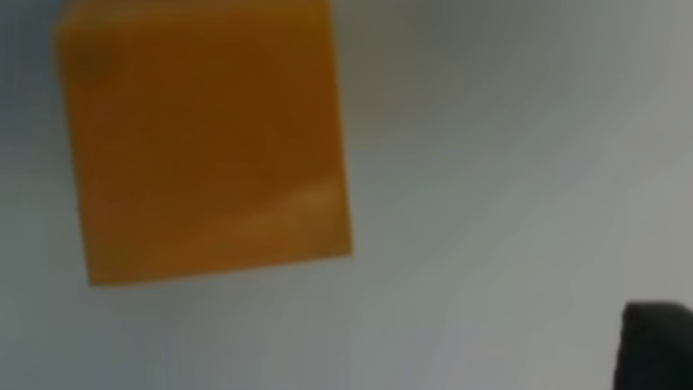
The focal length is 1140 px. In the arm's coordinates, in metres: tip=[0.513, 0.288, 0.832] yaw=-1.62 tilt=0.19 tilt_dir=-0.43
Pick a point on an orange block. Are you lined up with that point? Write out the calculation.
Orange block: pixel (197, 74)
Going straight down, the gripper lands at: (240, 201)
Gap right in the image ≈ -0.006 m
Gap up in the image ≈ 0.019 m
Image right, in the arm's axes = (cos(yaw), sin(yaw)) = (cos(-1.62), sin(-1.62)) = (-0.049, -0.999)
Image up, in the arm's axes = (-sin(yaw), cos(yaw)) = (0.999, -0.049)
Move = gap right * image right + gap up * image up = -0.006 * (-0.049, -0.999) + 0.019 * (0.999, -0.049) = (0.019, 0.005) m
Target = tip + move = (0.513, 0.288) + (0.019, 0.005) = (0.532, 0.293) m
Length of the move = sqrt(0.019^2 + 0.005^2) = 0.01965 m
Lined up (within 0.02 m)? 0.01965 < 0.02, so yes
